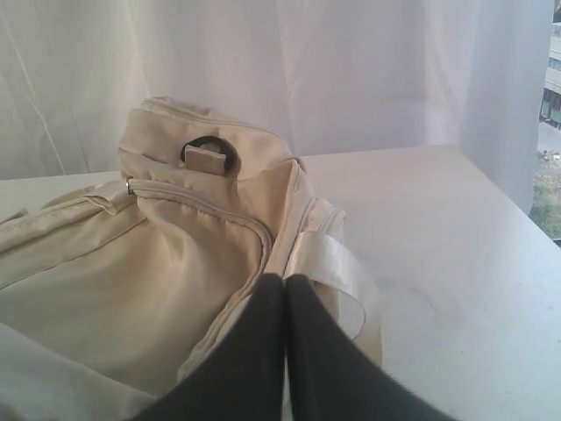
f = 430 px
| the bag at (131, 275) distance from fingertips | 29.9 cm. |
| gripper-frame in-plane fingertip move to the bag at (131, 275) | 13.0 cm left and 13.0 cm down. |
